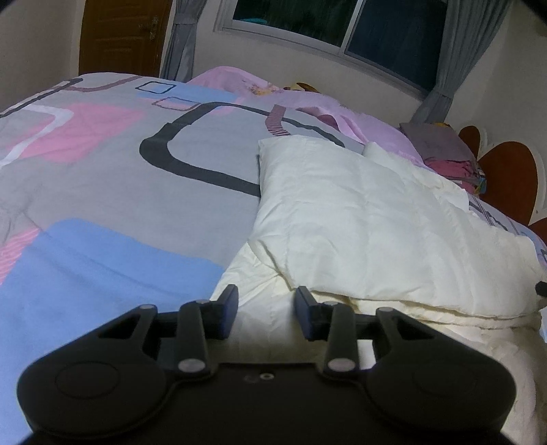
I'd like the distance from the camera to the cream garment near (x=369, y=219).

The cream garment near (x=369, y=219) sits about 18.8 centimetres away.

I'd like the distance from the camera to the brown door near (x=120, y=38).

The brown door near (x=120, y=38) sits about 128.7 centimetres away.

I'd like the distance from the camera to the bed near (x=113, y=192).

The bed near (x=113, y=192) sits about 18.9 centimetres away.

I'd like the distance from the camera to the point at (x=236, y=260).

The point at (x=236, y=260) sits about 16.4 centimetres away.

I'd like the distance from the camera to the point at (x=317, y=207).

The point at (x=317, y=207) sits about 18.8 centimetres away.

I'd like the distance from the camera to the point at (x=270, y=75).

The point at (x=270, y=75) sits about 155.7 centimetres away.

For this image, is the point at (x=162, y=58) less than 300 centimetres away from the camera? Yes or no?

Yes

